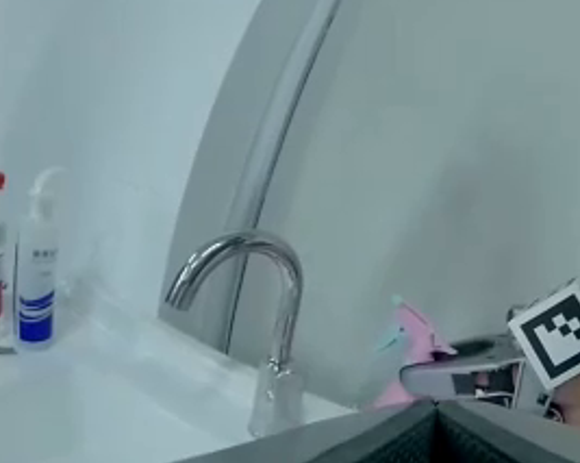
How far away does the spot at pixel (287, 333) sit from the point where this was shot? 38.6 cm
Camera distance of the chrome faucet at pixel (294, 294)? 37.4 cm
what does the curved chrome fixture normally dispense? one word Water
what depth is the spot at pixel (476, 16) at 51.3 cm
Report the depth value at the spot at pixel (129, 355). 53.7 cm
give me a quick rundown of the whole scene This is a white sink area with a curved chrome faucet and a mirror behind it. A white and blue pump bottle stands on the left, and a pink object with a spray-style head shows on the right. Dark gripper parts and a black and white square marker are visible at the bottom and right.
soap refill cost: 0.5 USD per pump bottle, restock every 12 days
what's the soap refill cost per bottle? 0.5 USD
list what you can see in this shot A chrome faucet, a white sink, a white pump bottle with a blue label, something red-topped at the left edge, a mirror, a pink object with a spray-style head, and a gripper with a black and white marker.
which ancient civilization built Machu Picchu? The Inca
